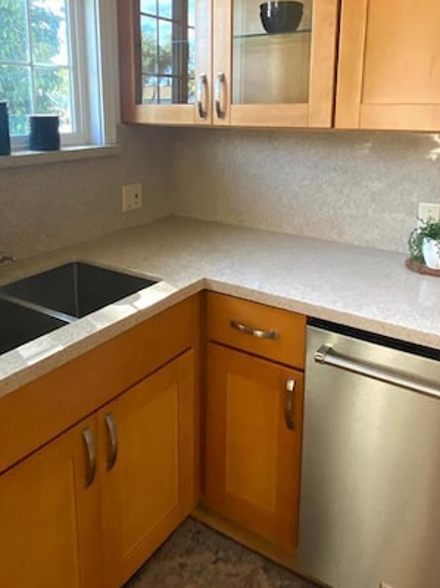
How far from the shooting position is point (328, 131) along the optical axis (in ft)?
5.88

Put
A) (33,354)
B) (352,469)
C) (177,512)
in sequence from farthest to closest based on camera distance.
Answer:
(177,512)
(352,469)
(33,354)

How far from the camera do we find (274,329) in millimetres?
1465

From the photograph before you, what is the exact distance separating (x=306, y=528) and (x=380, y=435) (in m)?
0.42

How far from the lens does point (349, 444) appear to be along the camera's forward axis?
1.43 meters

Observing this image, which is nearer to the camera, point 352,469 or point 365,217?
point 352,469

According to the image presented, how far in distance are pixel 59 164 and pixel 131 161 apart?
0.36 meters

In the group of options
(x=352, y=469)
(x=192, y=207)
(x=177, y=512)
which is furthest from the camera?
(x=192, y=207)

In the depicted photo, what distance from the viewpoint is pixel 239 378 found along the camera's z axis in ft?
5.27

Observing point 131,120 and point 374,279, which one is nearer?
point 374,279

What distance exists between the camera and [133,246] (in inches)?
71.3

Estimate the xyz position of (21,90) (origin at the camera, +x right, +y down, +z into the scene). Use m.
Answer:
(-0.68, -0.71, 1.60)

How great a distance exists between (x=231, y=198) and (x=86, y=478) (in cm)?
122

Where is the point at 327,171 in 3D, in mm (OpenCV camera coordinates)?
(399, -474, 1845)

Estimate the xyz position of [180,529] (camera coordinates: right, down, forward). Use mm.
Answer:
(-141, 759, 1878)

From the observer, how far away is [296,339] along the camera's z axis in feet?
4.72

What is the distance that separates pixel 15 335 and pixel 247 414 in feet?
2.40

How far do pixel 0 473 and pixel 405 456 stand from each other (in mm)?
935

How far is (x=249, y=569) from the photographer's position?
5.76 ft

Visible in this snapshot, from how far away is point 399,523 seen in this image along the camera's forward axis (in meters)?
1.43

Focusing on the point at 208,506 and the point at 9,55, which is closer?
the point at 9,55

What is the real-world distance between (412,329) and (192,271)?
0.65 m

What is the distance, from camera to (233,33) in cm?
151
